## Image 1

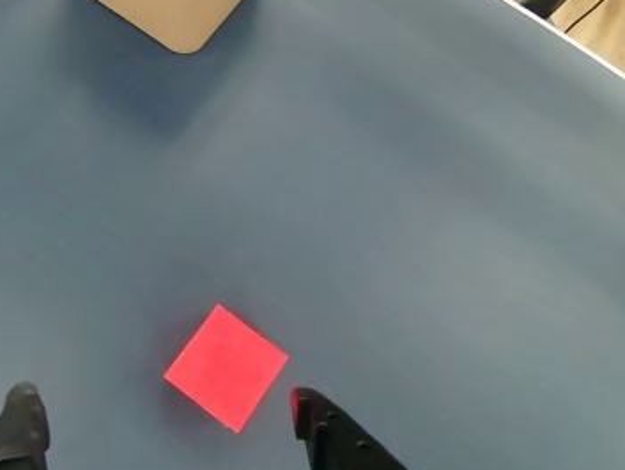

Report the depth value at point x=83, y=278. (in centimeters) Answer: 18.7 cm
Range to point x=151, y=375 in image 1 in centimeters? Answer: 18.5 cm
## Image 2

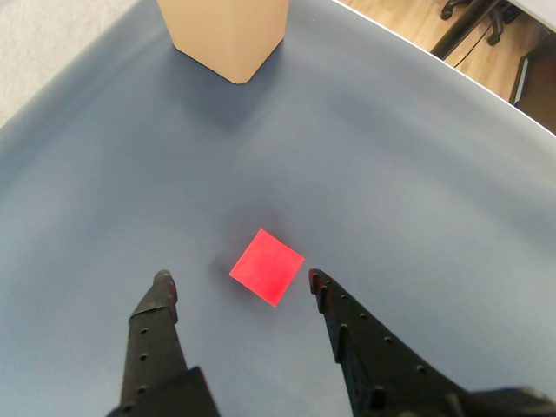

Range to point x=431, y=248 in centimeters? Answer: 20.0 cm
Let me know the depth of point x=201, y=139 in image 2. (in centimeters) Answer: 20.2 cm
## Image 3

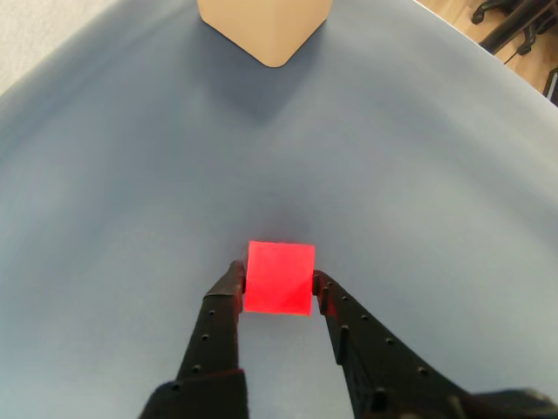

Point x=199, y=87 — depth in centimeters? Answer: 17.6 cm
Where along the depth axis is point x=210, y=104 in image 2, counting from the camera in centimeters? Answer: 21.0 cm
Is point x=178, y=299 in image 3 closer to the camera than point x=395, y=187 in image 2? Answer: yes
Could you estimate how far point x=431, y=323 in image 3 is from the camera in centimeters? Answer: 15.8 cm
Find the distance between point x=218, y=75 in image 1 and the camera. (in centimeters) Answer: 23.8 cm
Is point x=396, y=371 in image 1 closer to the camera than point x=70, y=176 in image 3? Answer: no
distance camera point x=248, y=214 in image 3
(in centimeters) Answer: 16.1 cm
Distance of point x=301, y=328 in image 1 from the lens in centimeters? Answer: 21.3 cm
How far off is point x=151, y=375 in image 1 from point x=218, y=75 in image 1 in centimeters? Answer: 16.1 cm
